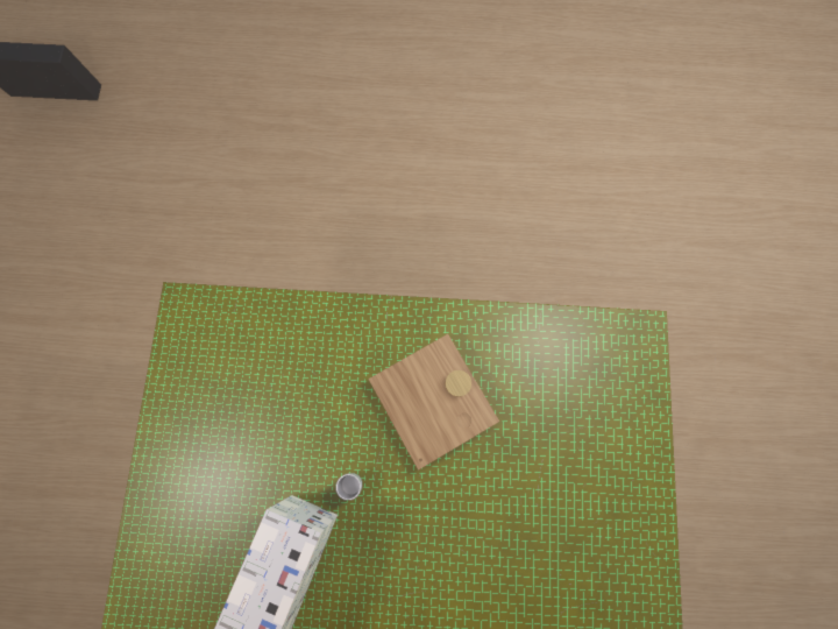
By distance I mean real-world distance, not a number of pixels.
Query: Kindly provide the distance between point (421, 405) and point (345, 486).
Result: 0.19 m
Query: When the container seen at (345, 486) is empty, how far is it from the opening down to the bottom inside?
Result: 0.04 m
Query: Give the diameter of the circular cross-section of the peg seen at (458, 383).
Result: 0.05 m
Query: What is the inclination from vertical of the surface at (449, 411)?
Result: 90°
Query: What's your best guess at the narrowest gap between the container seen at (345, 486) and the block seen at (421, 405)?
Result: 0.09 m
